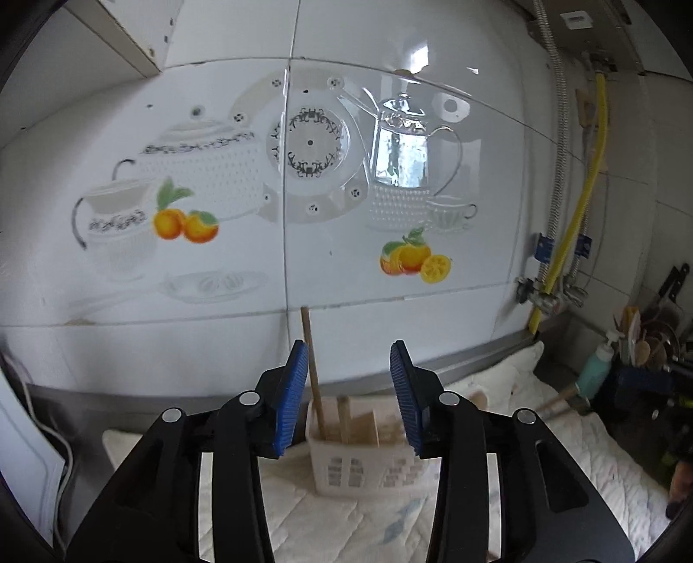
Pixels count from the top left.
**Question:** Say the depth of point (482, 160).
**Answer:** Approximately 0.278 m.

**Question:** What's the camera's distance to point (460, 269)?
**Answer:** It's roughly 0.325 m from the lens.

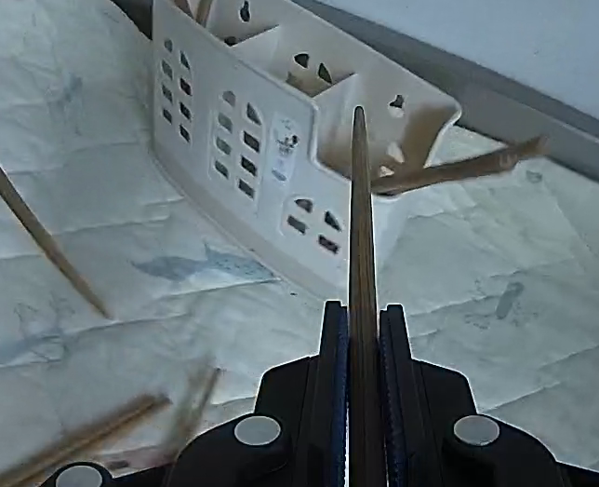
**Question:** Say the depth of point (282, 424).
**Answer:** Approximately 0.080 m.

**Question:** What's the camera's distance to point (509, 419)?
**Answer:** It's roughly 0.329 m from the lens.

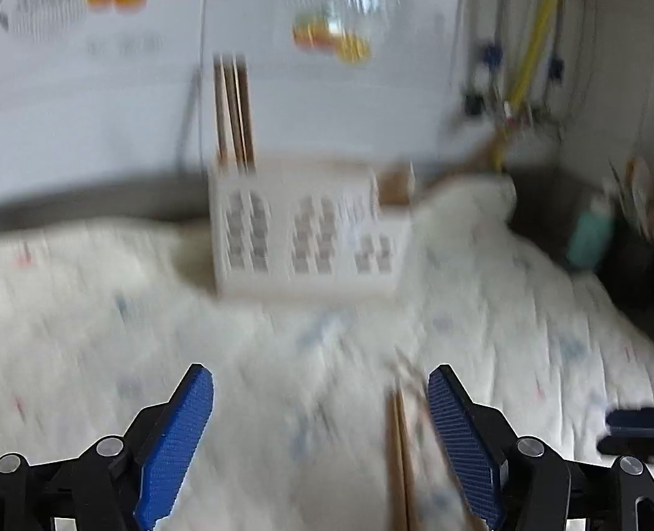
**Question:** Say the depth of point (502, 61).
**Answer:** Approximately 0.433 m.

**Question:** What's the camera's distance to point (294, 40)?
**Answer:** It's roughly 0.364 m from the lens.

